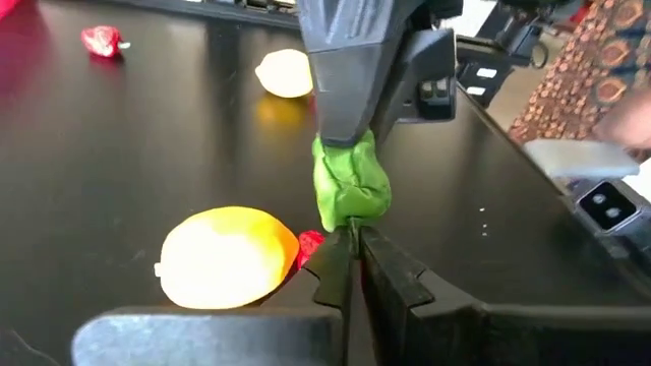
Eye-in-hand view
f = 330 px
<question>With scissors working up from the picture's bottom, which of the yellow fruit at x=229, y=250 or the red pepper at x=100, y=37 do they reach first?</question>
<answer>the yellow fruit</answer>
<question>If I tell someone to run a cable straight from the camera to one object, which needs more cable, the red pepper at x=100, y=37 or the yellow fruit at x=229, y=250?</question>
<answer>the red pepper</answer>
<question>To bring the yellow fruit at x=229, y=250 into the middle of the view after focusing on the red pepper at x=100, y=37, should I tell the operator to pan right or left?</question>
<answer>right</answer>
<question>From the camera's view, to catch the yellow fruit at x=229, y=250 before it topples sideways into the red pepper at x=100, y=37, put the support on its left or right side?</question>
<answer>left</answer>
